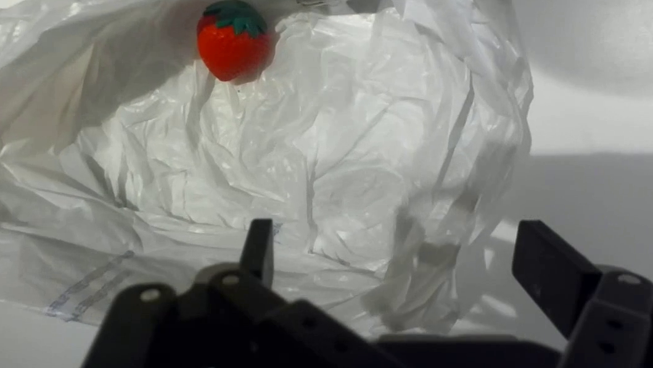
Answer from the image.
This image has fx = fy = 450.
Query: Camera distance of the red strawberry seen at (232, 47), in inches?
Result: roughly 10.4 in
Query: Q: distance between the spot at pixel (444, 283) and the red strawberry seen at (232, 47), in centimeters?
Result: roughly 17.7 cm
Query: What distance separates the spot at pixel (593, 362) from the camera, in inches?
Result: roughly 3.2 in
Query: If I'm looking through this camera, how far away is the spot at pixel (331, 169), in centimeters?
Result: roughly 31.0 cm
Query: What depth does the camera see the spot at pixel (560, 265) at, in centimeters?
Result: roughly 13.4 cm
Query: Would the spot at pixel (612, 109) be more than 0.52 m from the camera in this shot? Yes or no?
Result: no
